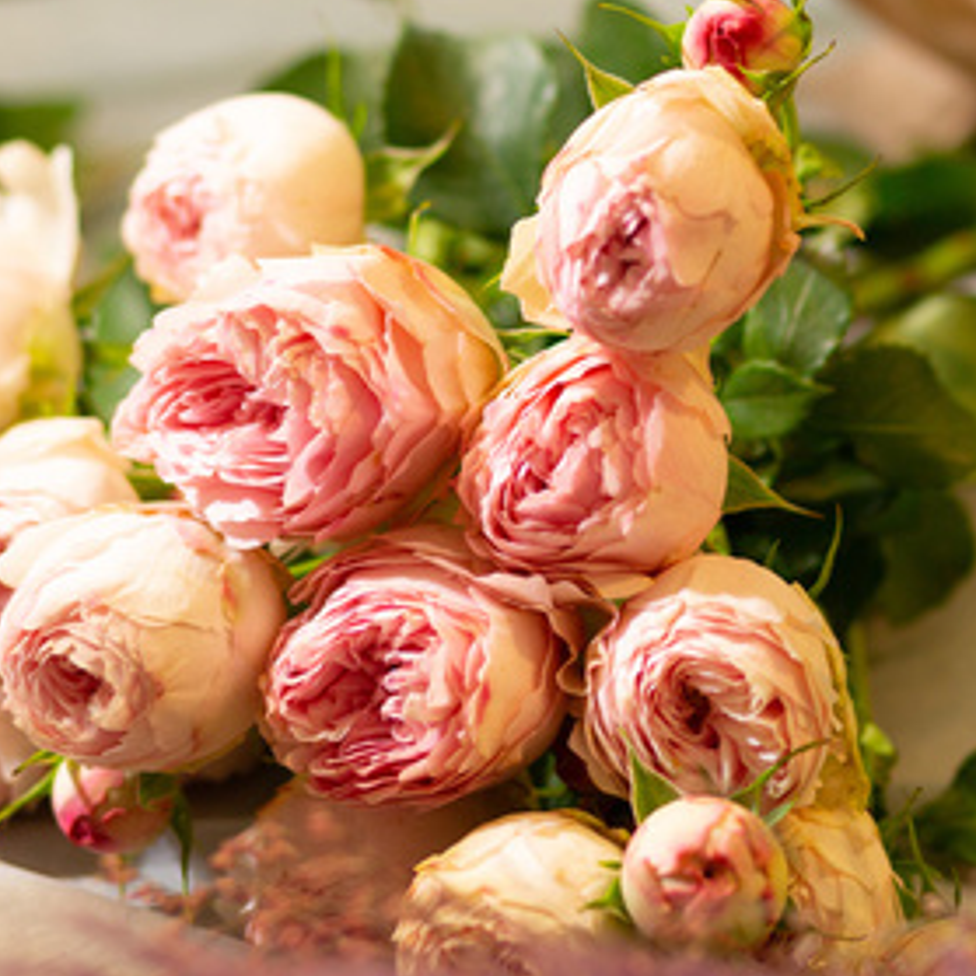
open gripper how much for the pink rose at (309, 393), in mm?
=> 60
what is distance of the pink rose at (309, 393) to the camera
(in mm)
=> 499
